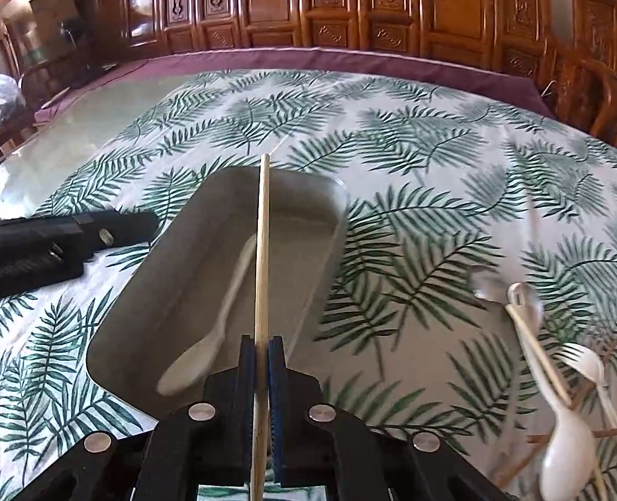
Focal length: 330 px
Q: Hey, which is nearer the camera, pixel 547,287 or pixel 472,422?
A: Pixel 472,422
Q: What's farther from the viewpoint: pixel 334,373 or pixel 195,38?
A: Pixel 195,38
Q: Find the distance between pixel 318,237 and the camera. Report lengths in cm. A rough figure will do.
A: 29cm
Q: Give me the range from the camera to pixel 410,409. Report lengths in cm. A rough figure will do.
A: 19cm
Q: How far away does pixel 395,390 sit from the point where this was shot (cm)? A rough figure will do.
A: 20cm
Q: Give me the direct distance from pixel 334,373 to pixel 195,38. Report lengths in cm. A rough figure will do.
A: 154cm
